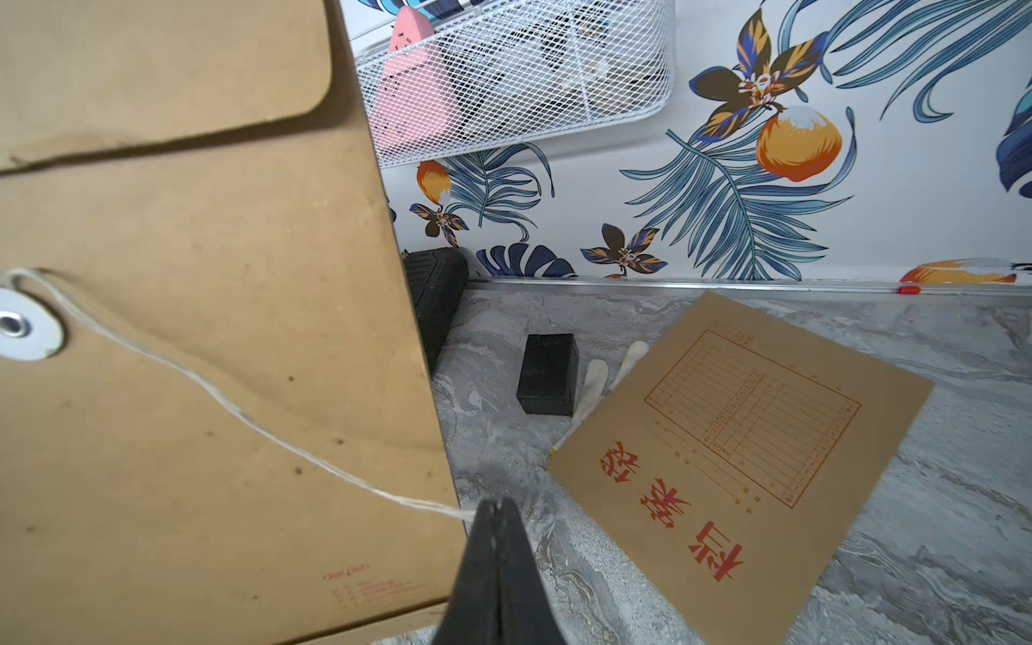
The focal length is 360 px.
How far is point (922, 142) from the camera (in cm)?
37.1
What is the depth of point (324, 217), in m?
0.110
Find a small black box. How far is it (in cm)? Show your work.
Location: (546, 388)
Edge pixels: (544, 414), (552, 334)
Apparent size = sqrt((552 - 544)^2 + (414 - 334)^2) = 80 px
Actual size ≈ 10.8 cm
Distance = focal length * actual size / apparent size = 360 * 10.8 / 80 = 48.6 cm
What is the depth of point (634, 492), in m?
0.405
